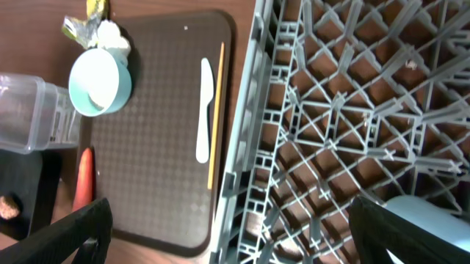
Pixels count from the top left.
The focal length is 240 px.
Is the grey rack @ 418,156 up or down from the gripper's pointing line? down
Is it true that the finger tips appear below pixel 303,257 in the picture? no
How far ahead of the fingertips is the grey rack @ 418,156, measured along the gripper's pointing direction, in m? 0.181
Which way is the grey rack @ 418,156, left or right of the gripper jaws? right
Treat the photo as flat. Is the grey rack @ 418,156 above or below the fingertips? above
